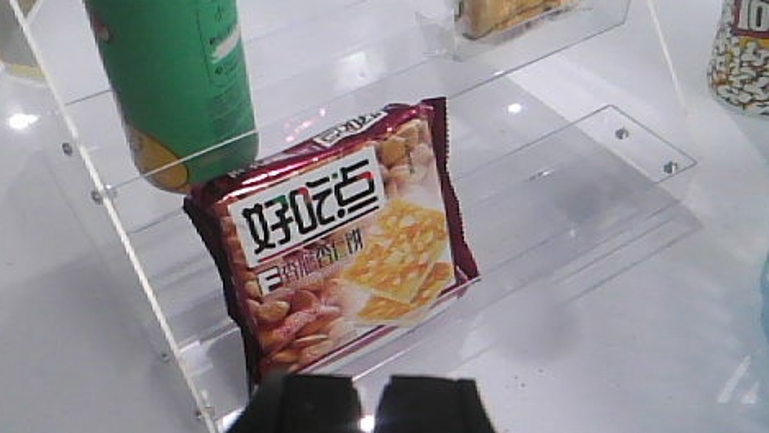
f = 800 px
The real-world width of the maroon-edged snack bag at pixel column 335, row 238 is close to 5 in.
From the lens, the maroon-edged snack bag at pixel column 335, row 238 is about 16 in away.
